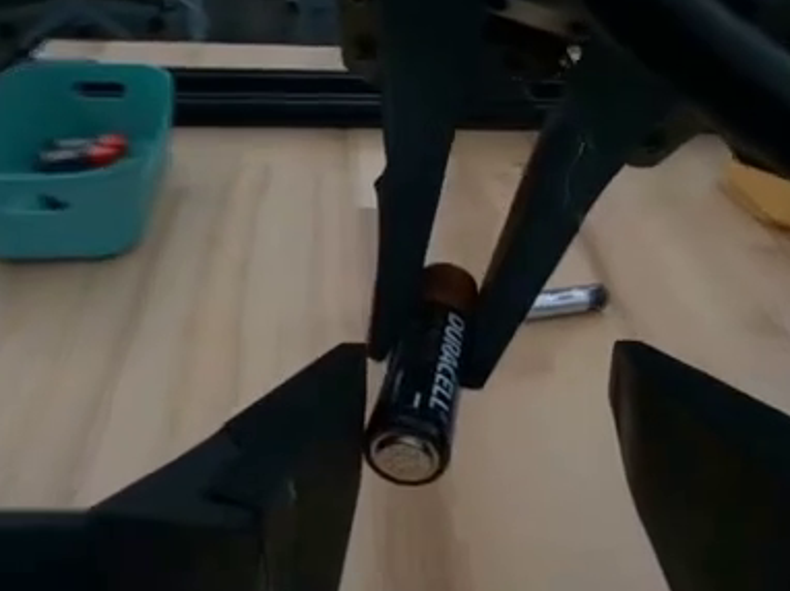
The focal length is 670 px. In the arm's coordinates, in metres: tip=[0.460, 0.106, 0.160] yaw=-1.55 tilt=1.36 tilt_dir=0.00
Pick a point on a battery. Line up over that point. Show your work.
Battery: at (410, 424)
Where the gripper would land: (482, 386)
Offset right in the picture ≈ -0.011 m
Offset up in the picture ≈ -0.011 m
Picture right, in the arm's axes = (cos(yaw), sin(yaw)) = (cos(-1.55), sin(-1.55)) = (0.021, -1.000)
Picture up, in the arm's axes = (-sin(yaw), cos(yaw)) = (1.000, 0.021)
Move = offset right * picture right + offset up * picture up = -0.011 * (0.021, -1.000) + (-0.011) * (1.000, 0.021) = (-0.011, 0.011) m
New position = tip + move = (0.460, 0.106) + (-0.011, 0.011) = (0.449, 0.117) m
Distance to move = sqrt((-0.011)^2 + 0.011^2) = 0.016 m
Lined up to begin with (within 0.02 m)? 0.016 < 0.02, so yes
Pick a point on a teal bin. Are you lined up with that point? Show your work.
Teal bin: at (67, 215)
Where the gripper would land: (482, 386)
Offset right in the picture ≈ -0.191 m
Offset up in the picture ≈ 0.227 m
Picture right, in the arm's axes = (cos(yaw), sin(yaw)) = (cos(-1.55), sin(-1.55)) = (0.021, -1.000)
Picture up, in the arm's axes = (-sin(yaw), cos(yaw)) = (1.000, 0.021)
Move = offset right * picture right + offset up * picture up = -0.191 * (0.021, -1.000) + 0.227 * (1.000, 0.021) = (0.223, 0.196) m
New position = tip + move = (0.460, 0.106) + (0.223, 0.196) = (0.683, 0.302) m
Distance to move = sqrt(0.223^2 + 0.196^2) = 0.297 m
Lined up (within 0.02 m)? 0.297 >= 0.02, so no
